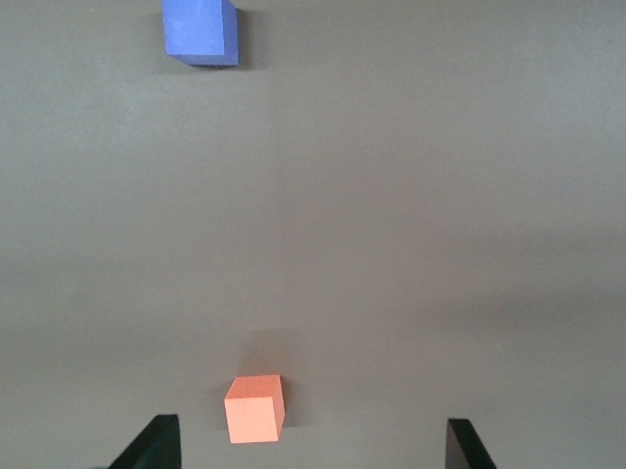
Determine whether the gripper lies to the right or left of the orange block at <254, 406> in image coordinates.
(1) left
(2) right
(2)
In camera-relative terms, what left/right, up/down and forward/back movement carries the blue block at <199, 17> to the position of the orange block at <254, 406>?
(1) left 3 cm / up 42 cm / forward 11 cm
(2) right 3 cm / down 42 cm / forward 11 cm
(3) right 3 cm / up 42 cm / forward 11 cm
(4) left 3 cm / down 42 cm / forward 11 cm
(2)
